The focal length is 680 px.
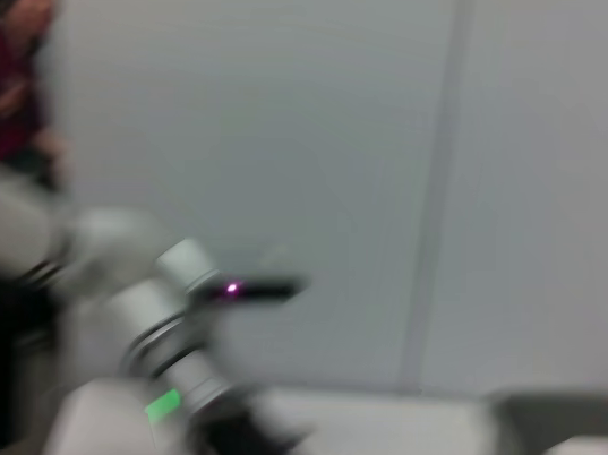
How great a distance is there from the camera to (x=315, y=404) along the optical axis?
76.9cm

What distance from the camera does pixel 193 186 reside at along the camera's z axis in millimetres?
712

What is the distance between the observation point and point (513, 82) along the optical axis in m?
0.704

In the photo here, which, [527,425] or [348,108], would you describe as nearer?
[527,425]

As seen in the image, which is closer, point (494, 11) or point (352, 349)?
point (494, 11)

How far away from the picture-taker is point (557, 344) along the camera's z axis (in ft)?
2.652

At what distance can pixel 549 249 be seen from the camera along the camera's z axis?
30.18 inches

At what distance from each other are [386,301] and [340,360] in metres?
0.089

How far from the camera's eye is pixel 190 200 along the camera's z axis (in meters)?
0.717

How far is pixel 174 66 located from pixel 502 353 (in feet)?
1.605

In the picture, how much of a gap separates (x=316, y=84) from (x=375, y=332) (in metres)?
0.289

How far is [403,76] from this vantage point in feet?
2.271

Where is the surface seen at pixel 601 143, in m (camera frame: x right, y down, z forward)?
(0.314, -0.089, 0.732)

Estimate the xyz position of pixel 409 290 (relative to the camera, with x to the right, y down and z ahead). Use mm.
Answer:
(118, 70, 770)

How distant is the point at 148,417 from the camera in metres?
0.709

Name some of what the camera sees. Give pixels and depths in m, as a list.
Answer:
- bin (576,440): 0.479 m

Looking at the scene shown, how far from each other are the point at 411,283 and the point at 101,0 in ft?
1.422
